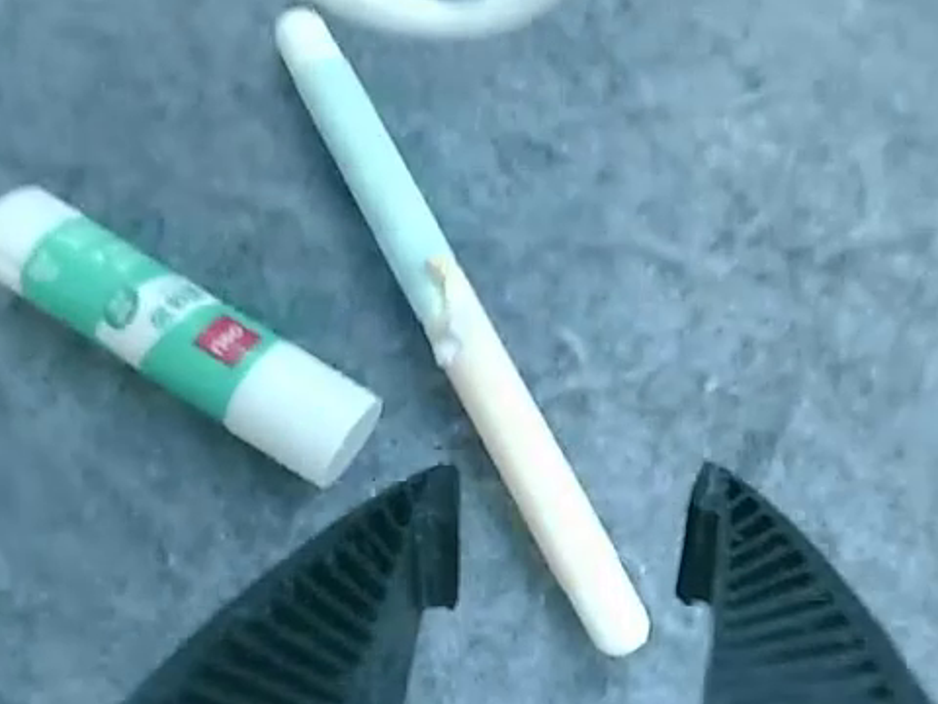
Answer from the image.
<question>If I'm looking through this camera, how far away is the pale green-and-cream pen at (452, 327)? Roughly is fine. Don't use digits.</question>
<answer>Seven inches</answer>
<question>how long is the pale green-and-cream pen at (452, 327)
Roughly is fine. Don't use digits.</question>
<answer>Six inches</answer>
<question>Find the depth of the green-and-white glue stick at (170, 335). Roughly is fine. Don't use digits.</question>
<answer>Six inches</answer>
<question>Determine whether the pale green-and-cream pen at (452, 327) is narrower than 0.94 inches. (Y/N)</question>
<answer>Y</answer>
